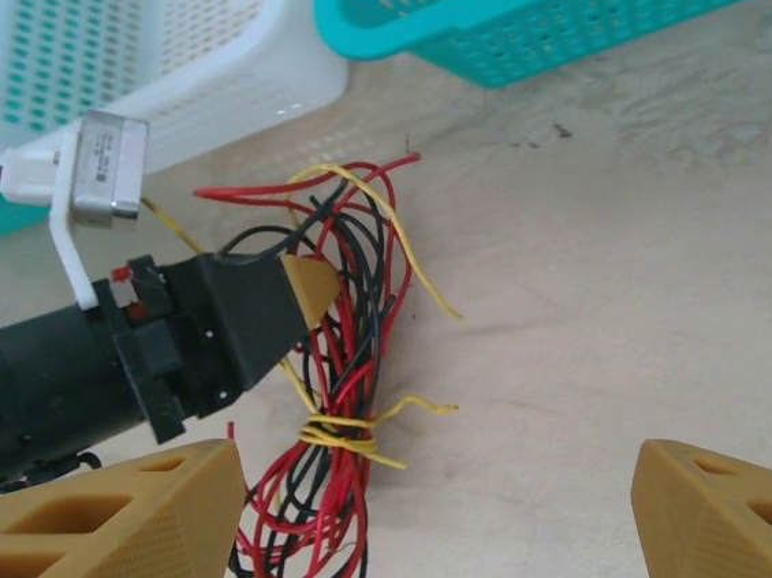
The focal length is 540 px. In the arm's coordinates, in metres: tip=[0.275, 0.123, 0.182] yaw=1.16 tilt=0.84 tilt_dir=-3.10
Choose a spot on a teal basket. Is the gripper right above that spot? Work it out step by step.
Teal basket: pixel (499, 14)
Spot straight below the gripper: (603, 435)
Offset right in the image ≈ -0.007 m
Offset up in the image ≈ 0.144 m
Image right, in the arm's axes = (cos(yaw), sin(yaw)) = (cos(1.16), sin(1.16)) = (0.399, 0.917)
Image up, in the arm's axes = (-sin(yaw), cos(yaw)) = (-0.917, 0.399)
Move = offset right × image right + offset up × image up = -0.007 × (0.399, 0.917) + 0.144 × (-0.917, 0.399) = (-0.135, 0.051) m
Target = tip + move = (0.275, 0.123) + (-0.135, 0.051) = (0.140, 0.174) m
Distance to move = √((-0.135)² + 0.051²) = 0.144 m
Lined up (within 0.02 m)? 0.144 ≥ 0.02, so no
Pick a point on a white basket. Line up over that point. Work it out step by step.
White basket: pixel (193, 40)
Spot straight below the gripper: (603, 435)
Offset right in the image ≈ -0.293 m
Offset up in the image ≈ 0.295 m
Image right, in the arm's axes = (cos(yaw), sin(yaw)) = (cos(1.16), sin(1.16)) = (0.399, 0.917)
Image up, in the arm's axes = (-sin(yaw), cos(yaw)) = (-0.917, 0.399)
Move = offset right × image right + offset up × image up = -0.293 × (0.399, 0.917) + 0.295 × (-0.917, 0.399) = (-0.387, -0.151) m
Target = tip + move = (0.275, 0.123) + (-0.387, -0.151) = (-0.112, -0.028) m
Distance to move = √((-0.387)² + (-0.151)²) = 0.415 m
Lined up before the move (within 0.02 m)? 0.415 ≥ 0.02, so no
